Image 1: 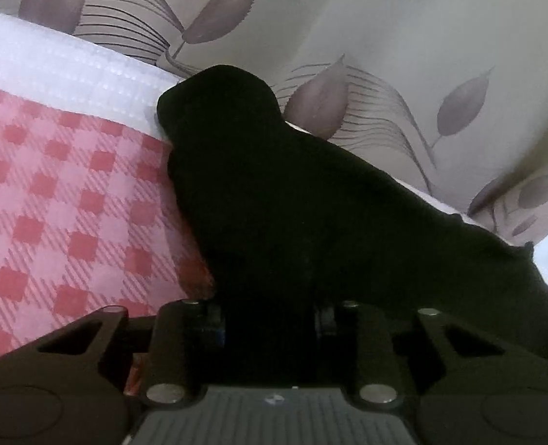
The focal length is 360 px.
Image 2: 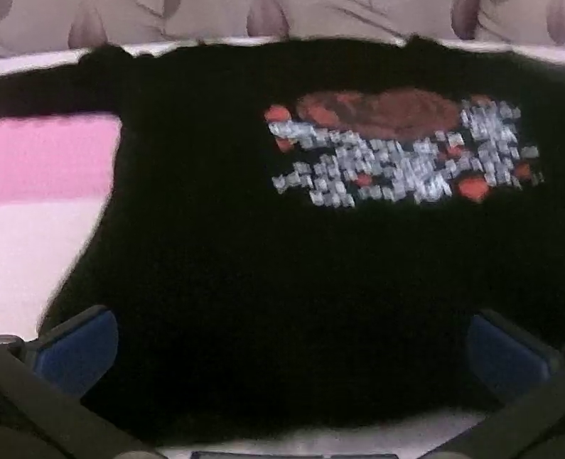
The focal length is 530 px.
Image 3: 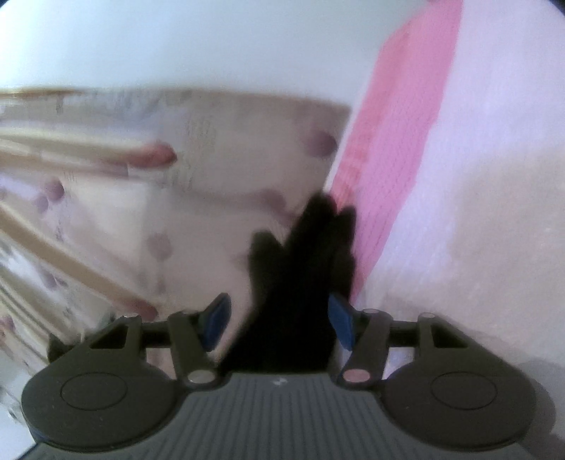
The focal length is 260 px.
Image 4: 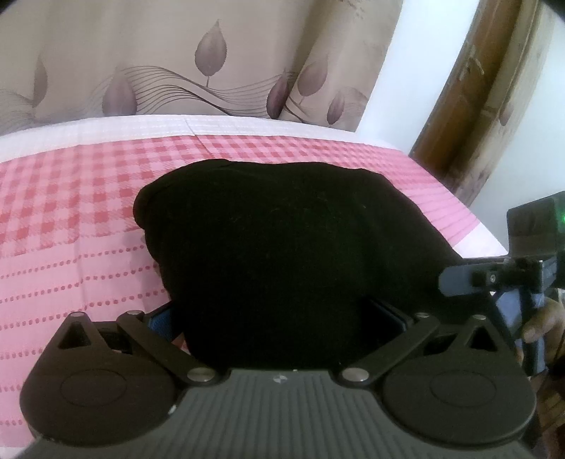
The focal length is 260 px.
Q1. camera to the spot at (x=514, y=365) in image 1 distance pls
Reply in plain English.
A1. Seen from the camera, the spot at (x=514, y=365) in image 1 lies at a depth of 0.062 m.

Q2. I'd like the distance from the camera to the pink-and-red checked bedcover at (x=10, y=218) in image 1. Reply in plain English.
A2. The pink-and-red checked bedcover at (x=10, y=218) in image 1 has a depth from the camera of 0.121 m.

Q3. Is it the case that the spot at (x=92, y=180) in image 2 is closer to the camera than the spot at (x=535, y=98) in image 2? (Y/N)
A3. Y

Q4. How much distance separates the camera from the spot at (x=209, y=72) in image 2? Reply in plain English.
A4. From the look of it, the spot at (x=209, y=72) in image 2 is 0.535 m from the camera.

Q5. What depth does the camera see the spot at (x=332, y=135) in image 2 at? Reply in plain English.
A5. From the look of it, the spot at (x=332, y=135) in image 2 is 0.423 m from the camera.

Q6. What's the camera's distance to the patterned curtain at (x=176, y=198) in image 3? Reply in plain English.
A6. The distance from the camera to the patterned curtain at (x=176, y=198) in image 3 is 0.586 m.

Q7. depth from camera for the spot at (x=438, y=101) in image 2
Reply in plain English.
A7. The photo places the spot at (x=438, y=101) in image 2 at a depth of 0.478 m.

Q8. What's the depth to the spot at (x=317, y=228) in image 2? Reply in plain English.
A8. The spot at (x=317, y=228) in image 2 has a depth from the camera of 0.325 m.

